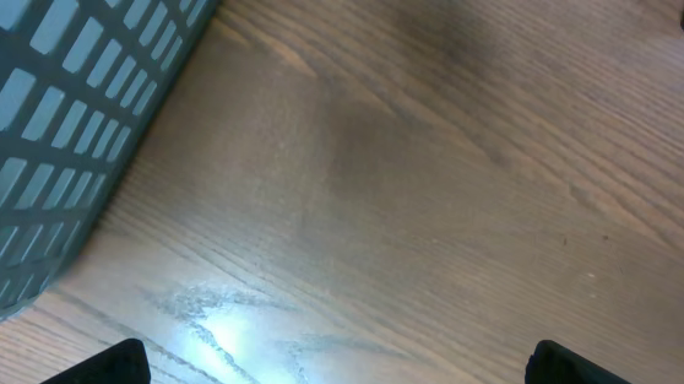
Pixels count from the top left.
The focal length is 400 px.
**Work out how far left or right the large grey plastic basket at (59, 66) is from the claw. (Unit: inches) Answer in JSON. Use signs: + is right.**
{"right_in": -4.9}

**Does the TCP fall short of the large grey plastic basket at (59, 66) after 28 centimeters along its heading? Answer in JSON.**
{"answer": false}

